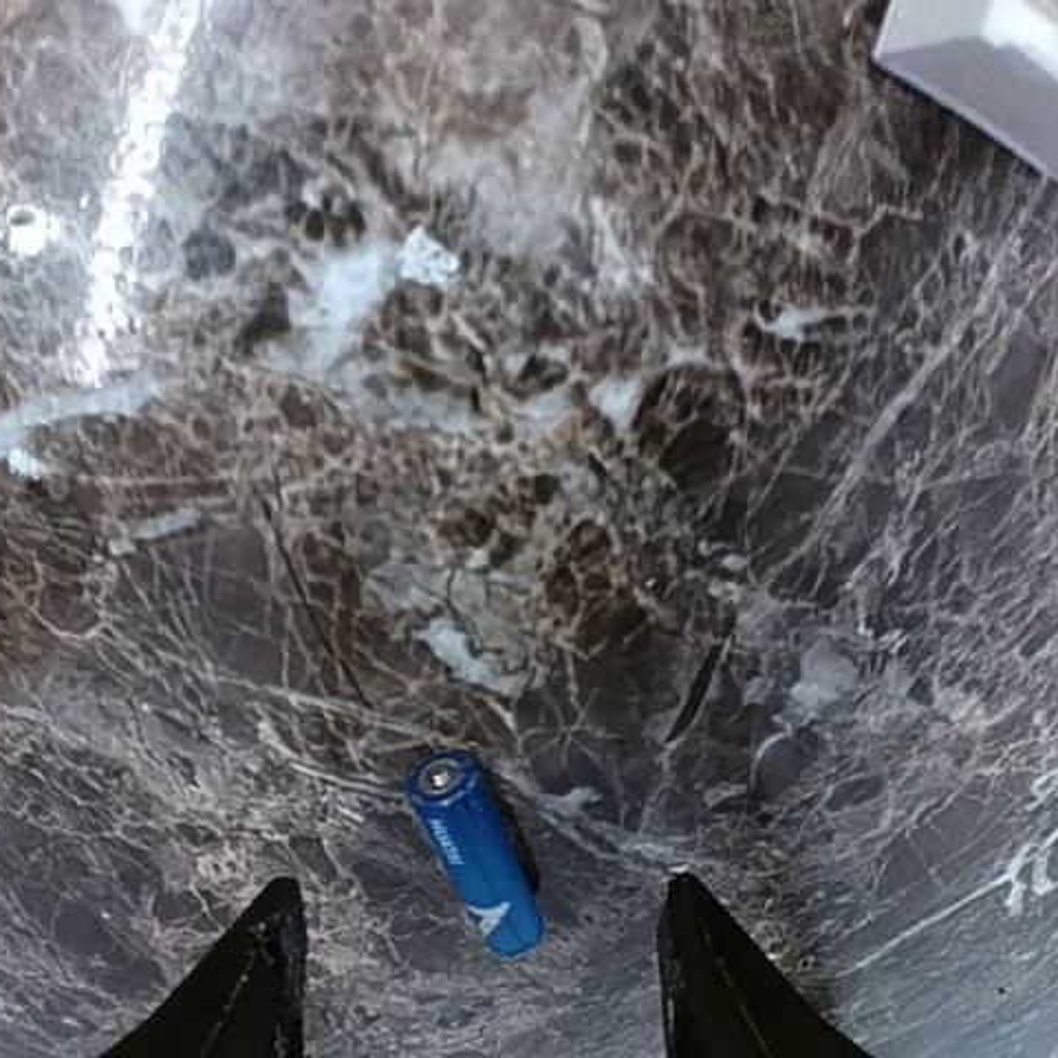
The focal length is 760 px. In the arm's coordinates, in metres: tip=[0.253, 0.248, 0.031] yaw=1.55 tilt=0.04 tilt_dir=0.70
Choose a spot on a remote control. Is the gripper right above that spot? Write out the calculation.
Remote control: pixel (1052, 76)
Spot straight below the gripper: (481, 866)
Offset right in the image ≈ 0.047 m
Offset up in the image ≈ 0.103 m
Image right, in the arm's axes = (cos(yaw), sin(yaw)) = (cos(1.55), sin(1.55)) = (0.021, 1.000)
Image up, in the arm's axes = (-sin(yaw), cos(yaw)) = (-1.000, 0.021)
Move = offset right × image right + offset up × image up = 0.047 × (0.021, 1.000) + 0.103 × (-1.000, 0.021) = (-0.102, 0.049) m
Target = tip + move = (0.253, 0.248) + (-0.102, 0.049) = (0.151, 0.297) m
Length of the move = √((-0.102)² + 0.049²) = 0.113 m
Lined up (within 0.02 m)? 0.113 ≥ 0.02, so no
